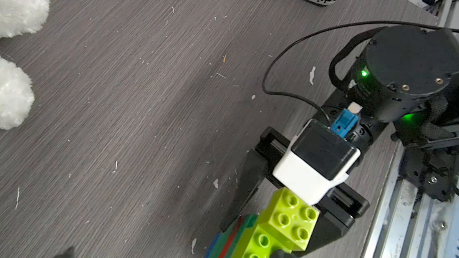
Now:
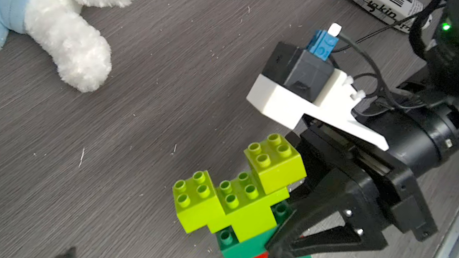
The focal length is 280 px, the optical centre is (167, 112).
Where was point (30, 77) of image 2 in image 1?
out of view
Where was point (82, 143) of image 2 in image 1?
[17, 182]
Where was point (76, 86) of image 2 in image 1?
out of view
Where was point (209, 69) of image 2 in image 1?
[140, 77]
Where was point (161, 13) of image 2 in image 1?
[84, 30]
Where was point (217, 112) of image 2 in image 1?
[154, 119]
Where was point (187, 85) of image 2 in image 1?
[120, 97]
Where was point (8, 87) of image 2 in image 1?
out of view
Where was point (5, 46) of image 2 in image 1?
out of view
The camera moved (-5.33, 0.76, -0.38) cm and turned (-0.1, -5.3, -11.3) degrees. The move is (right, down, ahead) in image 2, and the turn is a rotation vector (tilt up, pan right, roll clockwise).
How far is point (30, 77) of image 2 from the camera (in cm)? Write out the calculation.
Same point in image 1: out of view, so can't triangulate
Depth by eye ≈ 38.1 cm
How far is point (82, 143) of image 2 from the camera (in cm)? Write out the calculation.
Same point in image 1: (17, 182)
Lens distortion: small
With the camera's turn undone = (17, 182) rotated by (0.1, 5.3, 11.3) degrees = (39, 151)
Disparity in x = 39 − 82 = -43 px
Pixels from centre = 39 − 167 = -128 px
Depth = (focal length × move right − pixels from centre × move ahead) ÷ disparity = (280 × (-5.33) − (-128) × (-0.38)) ÷ (-43) = (-1492.4 − 48.64) ÷ (-43) = -1541.04 ÷ (-43) = 35.8 cm
